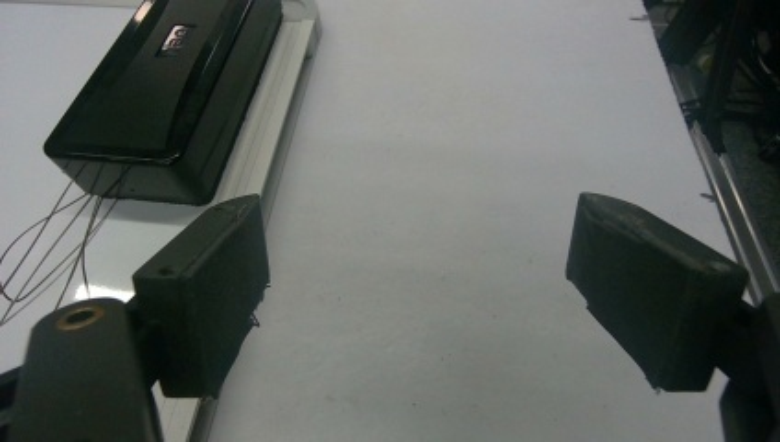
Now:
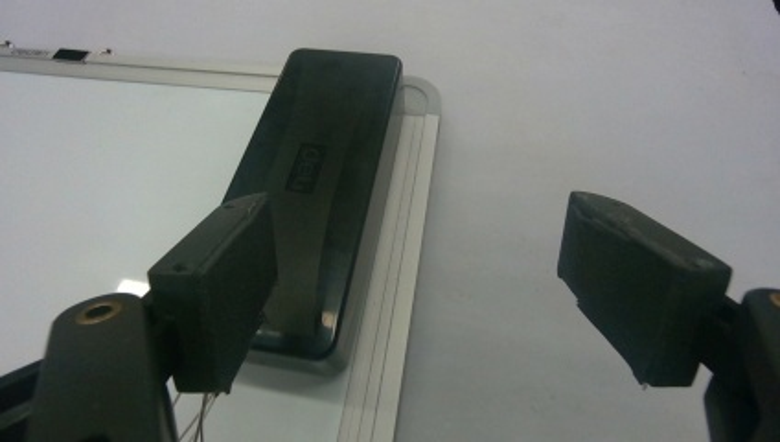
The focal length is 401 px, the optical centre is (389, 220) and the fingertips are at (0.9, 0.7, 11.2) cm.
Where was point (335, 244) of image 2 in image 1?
[191, 90]
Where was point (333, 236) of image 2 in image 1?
[190, 85]
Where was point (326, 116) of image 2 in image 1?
[197, 5]
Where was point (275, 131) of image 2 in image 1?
[153, 12]
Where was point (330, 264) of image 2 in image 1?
[184, 102]
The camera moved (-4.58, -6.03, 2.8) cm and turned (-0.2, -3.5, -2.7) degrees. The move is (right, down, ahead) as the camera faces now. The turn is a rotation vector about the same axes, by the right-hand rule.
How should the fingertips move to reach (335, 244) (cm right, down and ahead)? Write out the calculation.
In image 1: (191, 90)
Lens distortion: small
With the camera's turn undone = (191, 90) rotated by (0.2, 3.5, 2.7) degrees = (227, 84)
Disparity in y = 84 - 244 = -160 px
Pixels from centre = 84 - 220 = -136 px
Depth = (focal length · move down - pixels from centre · move ahead) / disparity = (401 · (-6.03) - (-136) · 2.8) / (-160) = (-2418.03 - (-380.8)) / (-160) = -2037.23 / (-160) = 12.7 cm
Right of the camera = (x - centre x) · depth / focal length = (335 - 389) · 12.7 / 401 = -1.7 cm
Down from the camera = (y - centre y) · depth / focal length = (244 - 220) · 12.7 / 401 = 0.8 cm
Offset = (right, down, depth) - fingertips = (-1.7, 0.8, 12.7) - (0.9, 0.7, 11.2) = (-2.6, 0.1, 1.5) cm
Is that point where the fingertips would close? maybe
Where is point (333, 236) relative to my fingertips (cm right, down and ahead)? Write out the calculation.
In image 1: (190, 85)
Lens distortion: small
With the camera's turn undone = (190, 85) rotated by (0.2, 3.5, 2.7) degrees = (226, 79)
Disparity in y = 79 - 236 = -157 px
Pixels from centre = 79 - 220 = -141 px
Depth = (focal length · move down - pixels from centre · move ahead) / disparity = (401 · (-6.03) - (-141) · 2.8) / (-157) = (-2418.03 - (-394.8)) / (-157) = -2023.23 / (-157) = 12.9 cm
Right of the camera = (x - centre x) · depth / focal length = (333 - 389) · 12.9 / 401 = -1.8 cm
Down from the camera = (y - centre y) · depth / focal length = (236 - 220) · 12.9 / 401 = 0.5 cm
Offset = (right, down, depth) - fingertips = (-1.8, 0.5, 12.9) - (0.9, 0.7, 11.2) = (-2.7, -0.2, 1.7) cm
Is that point where the fingertips would close? no
